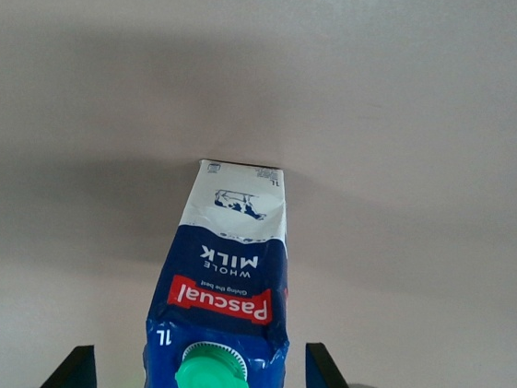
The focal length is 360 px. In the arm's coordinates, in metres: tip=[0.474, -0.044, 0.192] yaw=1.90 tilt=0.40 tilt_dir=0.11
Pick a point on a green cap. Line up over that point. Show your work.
Green cap: pixel (210, 375)
Spot straight below the gripper: (200, 349)
Offset right in the picture ≈ 0.005 m
Offset up in the picture ≈ -0.005 m
Picture right, in the arm's axes = (cos(yaw), sin(yaw)) = (cos(1.90), sin(1.90)) = (-0.323, 0.946)
Picture up, in the arm's axes = (-sin(yaw), cos(yaw)) = (-0.946, -0.323)
Move = offset right × picture right + offset up × picture up = 0.005 × (-0.323, 0.946) + (-0.005) × (-0.946, -0.323) = (0.003, 0.006) m
Goal = tip + move = (0.474, -0.044) + (0.003, 0.006) = (0.477, -0.038) m
Distance to move = √(0.003² + 0.006²) = 0.007 m
Lined up before moving (within 0.02 m)? 0.007 < 0.02, so yes
